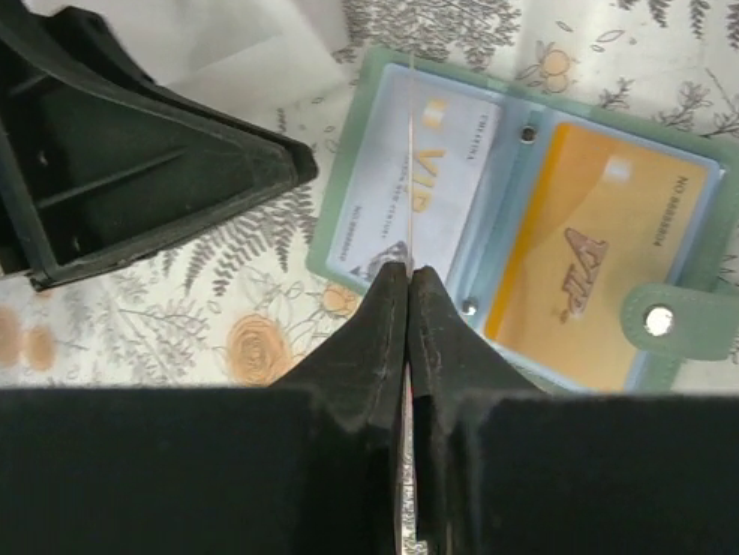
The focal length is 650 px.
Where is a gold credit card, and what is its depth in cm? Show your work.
Pixel: (607, 221)
Edge pixels: (554, 370), (639, 142)
Apparent size = √((639 - 554)² + (370 - 142)²) = 243 px
True size ≈ 8.6 cm
Depth = focal length × true size / apparent size = 650 × 8.6 / 243 = 23.0 cm
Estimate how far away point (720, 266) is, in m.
0.215
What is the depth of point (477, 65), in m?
0.263
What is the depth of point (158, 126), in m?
0.207
